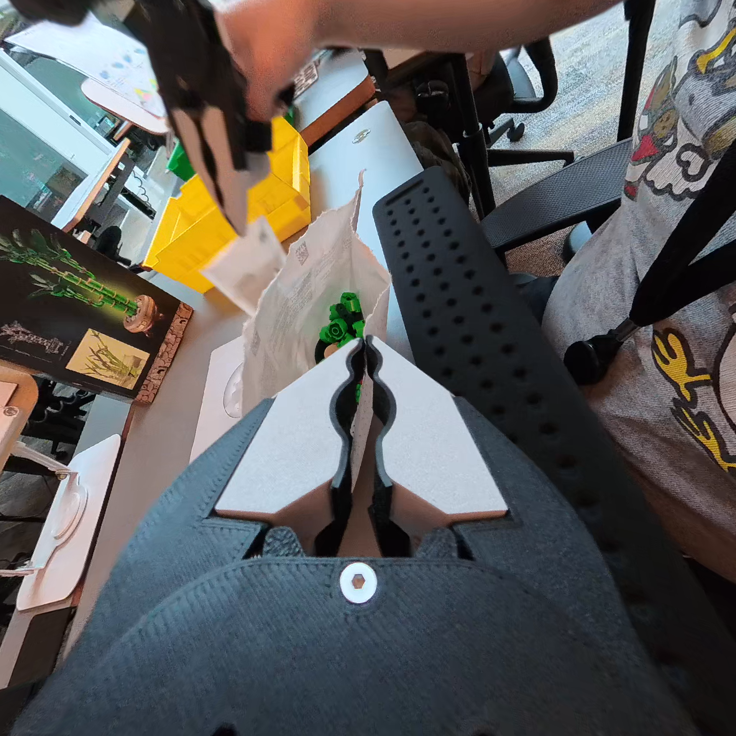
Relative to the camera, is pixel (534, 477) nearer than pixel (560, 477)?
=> yes
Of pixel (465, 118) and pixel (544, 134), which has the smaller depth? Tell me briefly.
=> Pixel (465, 118), it seems.
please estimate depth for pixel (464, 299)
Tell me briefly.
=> Depth: 27 centimetres.
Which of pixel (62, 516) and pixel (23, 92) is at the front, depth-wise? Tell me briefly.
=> Pixel (62, 516), it seems.
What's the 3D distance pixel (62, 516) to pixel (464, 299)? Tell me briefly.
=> 65 centimetres
